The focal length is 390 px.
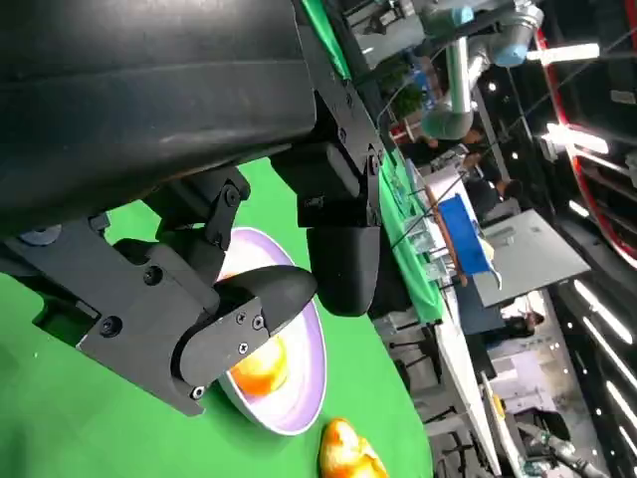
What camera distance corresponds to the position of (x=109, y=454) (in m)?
0.205

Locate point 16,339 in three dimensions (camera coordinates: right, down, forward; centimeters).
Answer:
(-14.7, 4.7, 18.6)

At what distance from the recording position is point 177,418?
254 millimetres

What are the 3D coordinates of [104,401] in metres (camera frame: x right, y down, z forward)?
(-0.121, 0.089, 0.213)

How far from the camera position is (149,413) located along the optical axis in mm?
236

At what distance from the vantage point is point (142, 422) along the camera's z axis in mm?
229

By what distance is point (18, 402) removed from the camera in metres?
0.177

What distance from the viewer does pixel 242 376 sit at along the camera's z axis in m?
0.306

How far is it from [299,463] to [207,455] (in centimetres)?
12.2

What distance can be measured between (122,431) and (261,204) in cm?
32.1

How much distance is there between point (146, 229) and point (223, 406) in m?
0.146

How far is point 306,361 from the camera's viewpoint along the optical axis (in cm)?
43.8

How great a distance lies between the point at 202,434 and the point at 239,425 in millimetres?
42

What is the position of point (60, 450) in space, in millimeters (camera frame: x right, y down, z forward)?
(-126, 101, 185)

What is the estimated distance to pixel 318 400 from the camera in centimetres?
40.2

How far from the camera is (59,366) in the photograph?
199mm

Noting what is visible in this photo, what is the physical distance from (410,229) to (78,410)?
111.7 centimetres

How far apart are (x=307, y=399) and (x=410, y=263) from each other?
0.886 metres
